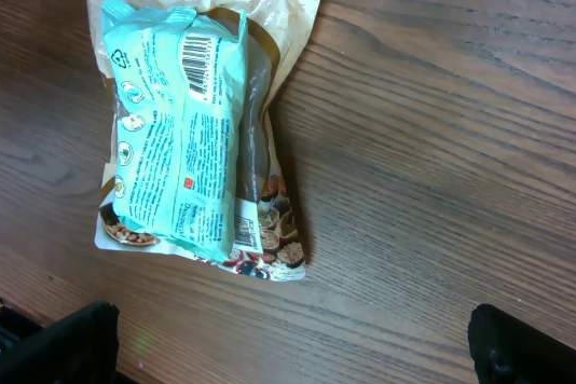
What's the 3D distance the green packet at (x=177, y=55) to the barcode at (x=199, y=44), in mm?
13 millimetres.
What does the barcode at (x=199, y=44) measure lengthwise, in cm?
2.3 centimetres.
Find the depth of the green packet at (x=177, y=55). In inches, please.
6.1 inches.
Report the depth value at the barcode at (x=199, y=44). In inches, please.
5.9 inches.
